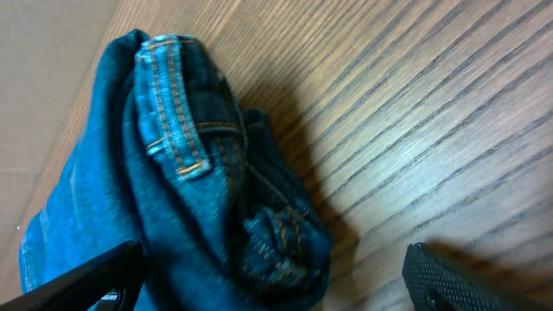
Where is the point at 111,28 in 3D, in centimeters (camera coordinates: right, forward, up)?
(-17.7, 30.2, 13.6)

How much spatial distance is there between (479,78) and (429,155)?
32 mm

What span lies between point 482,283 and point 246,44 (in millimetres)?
158

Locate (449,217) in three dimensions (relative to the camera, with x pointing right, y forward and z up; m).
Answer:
(0.063, 0.100, -0.023)

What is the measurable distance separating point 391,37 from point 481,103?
4.4 cm

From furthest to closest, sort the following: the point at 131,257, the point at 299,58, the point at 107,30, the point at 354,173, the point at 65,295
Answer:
1. the point at 107,30
2. the point at 299,58
3. the point at 354,173
4. the point at 131,257
5. the point at 65,295

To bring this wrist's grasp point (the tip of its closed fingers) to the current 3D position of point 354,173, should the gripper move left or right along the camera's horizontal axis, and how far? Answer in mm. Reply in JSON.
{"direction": "right", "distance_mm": 36}

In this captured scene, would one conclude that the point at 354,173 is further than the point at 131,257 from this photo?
Yes

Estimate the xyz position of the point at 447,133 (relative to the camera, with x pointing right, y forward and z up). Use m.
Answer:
(0.064, 0.103, 0.008)

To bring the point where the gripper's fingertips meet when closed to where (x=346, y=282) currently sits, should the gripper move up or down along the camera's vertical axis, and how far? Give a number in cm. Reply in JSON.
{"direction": "down", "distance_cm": 2.1}

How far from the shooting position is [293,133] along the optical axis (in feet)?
0.47

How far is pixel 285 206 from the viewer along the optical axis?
10.9 centimetres

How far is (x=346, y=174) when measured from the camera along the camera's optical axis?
0.410 feet

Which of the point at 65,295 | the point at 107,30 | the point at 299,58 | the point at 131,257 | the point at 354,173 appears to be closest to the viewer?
the point at 65,295

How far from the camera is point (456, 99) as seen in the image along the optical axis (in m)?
0.10

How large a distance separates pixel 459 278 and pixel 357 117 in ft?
0.24

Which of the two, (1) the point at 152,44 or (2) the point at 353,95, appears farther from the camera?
(2) the point at 353,95

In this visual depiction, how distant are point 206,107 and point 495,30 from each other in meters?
0.10

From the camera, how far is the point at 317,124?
0.446 feet

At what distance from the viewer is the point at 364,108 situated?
0.12m

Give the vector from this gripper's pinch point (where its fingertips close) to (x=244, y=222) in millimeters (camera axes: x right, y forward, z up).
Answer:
(-10, 3, 11)

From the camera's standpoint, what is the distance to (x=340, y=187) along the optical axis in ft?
0.41

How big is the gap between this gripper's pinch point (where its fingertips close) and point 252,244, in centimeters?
0.8

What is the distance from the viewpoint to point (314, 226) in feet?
0.35

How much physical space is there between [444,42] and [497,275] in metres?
0.08

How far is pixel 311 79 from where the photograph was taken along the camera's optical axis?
0.460 feet

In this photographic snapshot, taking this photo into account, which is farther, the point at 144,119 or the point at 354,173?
the point at 354,173
